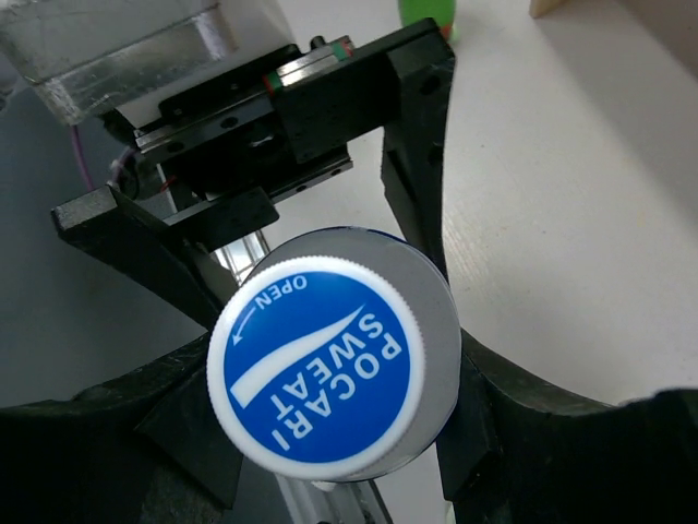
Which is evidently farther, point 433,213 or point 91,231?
point 433,213

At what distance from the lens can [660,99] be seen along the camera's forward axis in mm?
476

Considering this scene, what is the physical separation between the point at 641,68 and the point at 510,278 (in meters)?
0.293

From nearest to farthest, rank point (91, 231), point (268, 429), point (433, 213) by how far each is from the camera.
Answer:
point (268, 429) → point (91, 231) → point (433, 213)

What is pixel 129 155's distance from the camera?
0.594 meters

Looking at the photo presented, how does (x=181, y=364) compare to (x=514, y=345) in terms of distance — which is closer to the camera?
(x=181, y=364)

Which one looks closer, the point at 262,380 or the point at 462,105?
the point at 262,380

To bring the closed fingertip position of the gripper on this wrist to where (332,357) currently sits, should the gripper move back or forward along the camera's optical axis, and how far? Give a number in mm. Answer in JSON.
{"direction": "back", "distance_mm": 77}

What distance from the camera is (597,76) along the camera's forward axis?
49.7 centimetres

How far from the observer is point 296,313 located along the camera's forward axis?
0.246ft

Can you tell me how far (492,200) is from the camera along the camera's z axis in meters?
0.486

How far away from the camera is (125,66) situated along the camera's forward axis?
0.288ft

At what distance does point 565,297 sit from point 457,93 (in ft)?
0.902

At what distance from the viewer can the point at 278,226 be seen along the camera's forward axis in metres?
0.529

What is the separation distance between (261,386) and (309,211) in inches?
18.24

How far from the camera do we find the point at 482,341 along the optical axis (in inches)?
17.74

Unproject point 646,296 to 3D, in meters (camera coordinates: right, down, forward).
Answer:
(0.292, 0.037, 0.430)

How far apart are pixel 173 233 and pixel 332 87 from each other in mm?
80

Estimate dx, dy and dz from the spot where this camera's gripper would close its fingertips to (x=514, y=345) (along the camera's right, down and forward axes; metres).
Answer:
(0.168, 0.070, 0.294)

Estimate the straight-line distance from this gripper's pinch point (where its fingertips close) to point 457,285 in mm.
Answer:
341

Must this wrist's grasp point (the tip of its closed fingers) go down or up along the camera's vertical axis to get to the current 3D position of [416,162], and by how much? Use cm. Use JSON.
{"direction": "up", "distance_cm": 5.7}

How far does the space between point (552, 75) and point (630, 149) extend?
12.6 cm

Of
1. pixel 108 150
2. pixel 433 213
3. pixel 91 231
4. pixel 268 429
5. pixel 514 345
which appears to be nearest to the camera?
pixel 268 429

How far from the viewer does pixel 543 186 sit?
47.8cm

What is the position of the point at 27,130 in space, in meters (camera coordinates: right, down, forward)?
(-0.511, -0.201, 0.658)

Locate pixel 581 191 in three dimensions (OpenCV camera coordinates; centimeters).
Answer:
(24.7, -7.5, 46.8)
